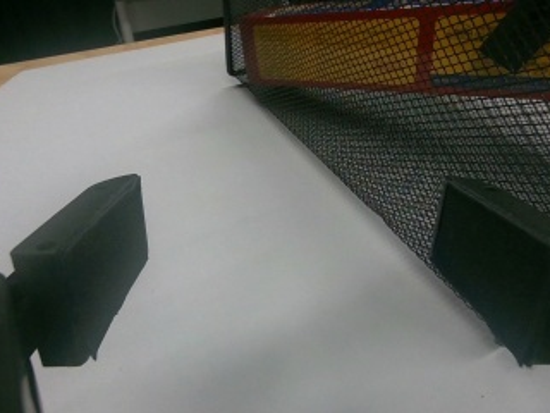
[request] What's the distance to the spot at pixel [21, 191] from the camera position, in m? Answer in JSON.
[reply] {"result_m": 0.249}
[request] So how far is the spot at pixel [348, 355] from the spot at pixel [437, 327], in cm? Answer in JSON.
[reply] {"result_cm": 4.8}
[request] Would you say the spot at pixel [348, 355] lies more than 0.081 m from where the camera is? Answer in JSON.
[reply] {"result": true}
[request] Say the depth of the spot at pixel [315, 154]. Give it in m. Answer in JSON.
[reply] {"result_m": 0.284}
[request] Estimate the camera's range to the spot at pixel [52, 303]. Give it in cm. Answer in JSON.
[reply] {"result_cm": 6.9}
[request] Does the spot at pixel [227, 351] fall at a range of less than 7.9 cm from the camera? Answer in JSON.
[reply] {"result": false}
